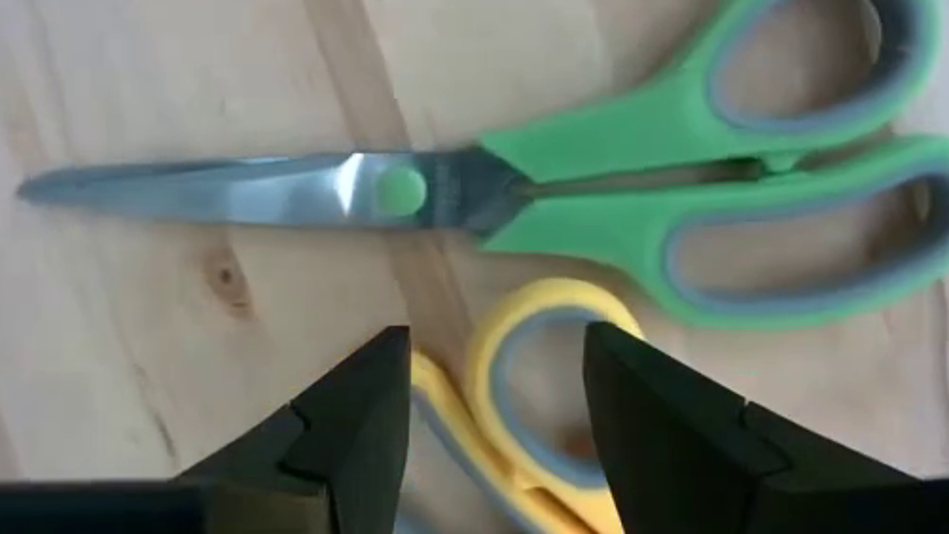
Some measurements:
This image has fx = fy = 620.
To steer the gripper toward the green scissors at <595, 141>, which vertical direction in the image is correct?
up
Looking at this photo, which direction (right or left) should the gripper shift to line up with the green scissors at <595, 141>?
right
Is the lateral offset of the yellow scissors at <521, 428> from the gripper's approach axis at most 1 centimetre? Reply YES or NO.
NO
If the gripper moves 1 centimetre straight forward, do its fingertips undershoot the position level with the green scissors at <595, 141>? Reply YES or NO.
YES
